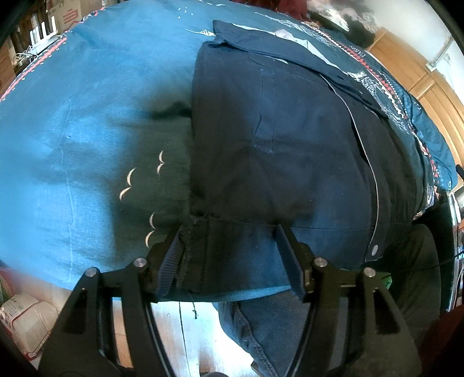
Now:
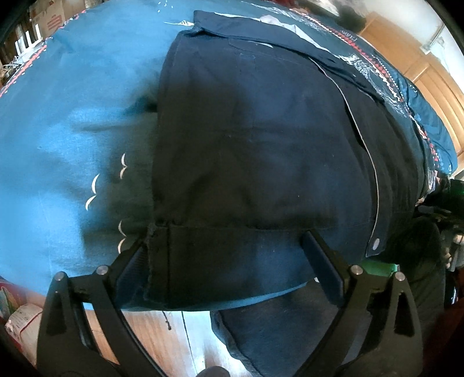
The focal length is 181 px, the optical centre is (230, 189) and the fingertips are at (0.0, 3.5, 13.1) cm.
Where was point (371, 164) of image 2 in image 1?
[372, 178]
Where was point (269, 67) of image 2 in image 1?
[286, 84]
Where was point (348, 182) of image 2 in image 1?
[352, 192]
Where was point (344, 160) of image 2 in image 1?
[349, 173]
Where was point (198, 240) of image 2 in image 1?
[230, 232]
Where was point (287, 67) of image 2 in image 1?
[302, 84]
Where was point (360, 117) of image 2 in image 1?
[364, 134]
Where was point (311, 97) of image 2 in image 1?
[322, 114]
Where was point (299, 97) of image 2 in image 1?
[311, 114]
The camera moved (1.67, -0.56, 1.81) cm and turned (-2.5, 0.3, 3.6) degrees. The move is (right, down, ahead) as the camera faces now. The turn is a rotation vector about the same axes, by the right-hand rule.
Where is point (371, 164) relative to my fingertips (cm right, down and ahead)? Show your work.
Match in image 1: (372, 178)
Lens distortion: too large to triangulate
Depth ≈ 15.5 cm
Right of the camera ≈ 15.6 cm
Down from the camera ≈ -2.8 cm
From the fingertips = (right, down, depth) − fingertips = (15.6, -2.8, 15.5) − (0.0, 3.5, 13.1) = (15.6, -6.3, 2.4) cm
Would closing now pinch that exact spot? no
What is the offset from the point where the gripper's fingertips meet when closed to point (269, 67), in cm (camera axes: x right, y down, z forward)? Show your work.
Match in image 1: (286, 84)
Lens distortion: too large to triangulate
Depth ≈ 16.6 cm
Right of the camera ≈ 4.3 cm
Down from the camera ≈ -13.8 cm
From the fingertips = (right, down, depth) − fingertips = (4.3, -13.8, 16.6) − (0.0, 3.5, 13.1) = (4.3, -17.3, 3.5) cm
Would closing now pinch that exact spot? no
